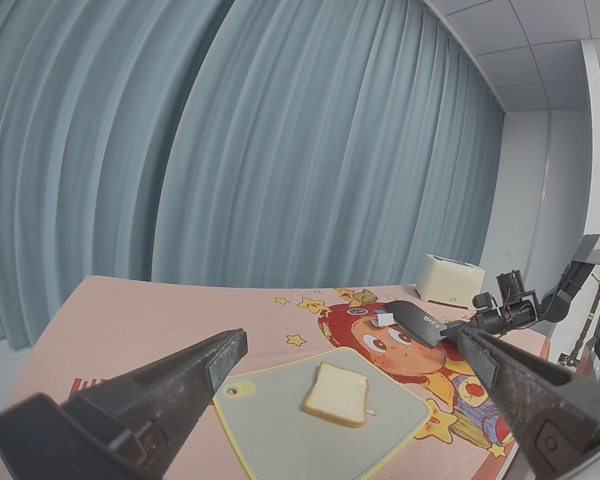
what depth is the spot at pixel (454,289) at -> 0.665 m.
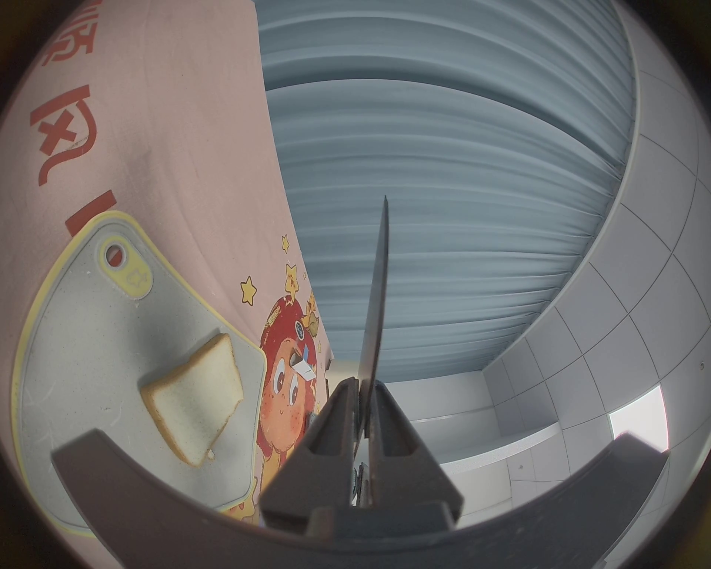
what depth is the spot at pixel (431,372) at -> 2.430 m.
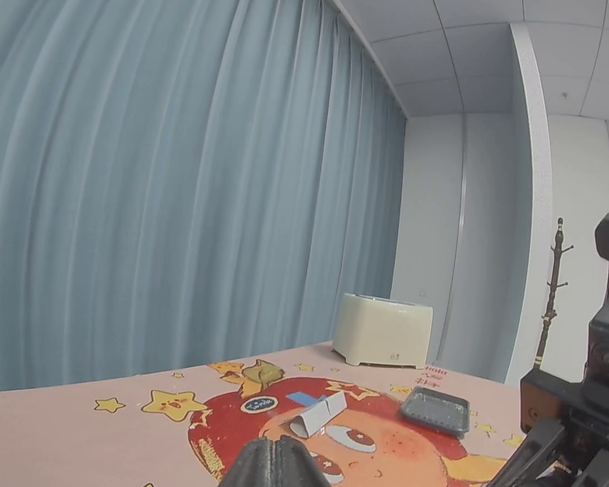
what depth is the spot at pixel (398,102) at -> 2.703 m.
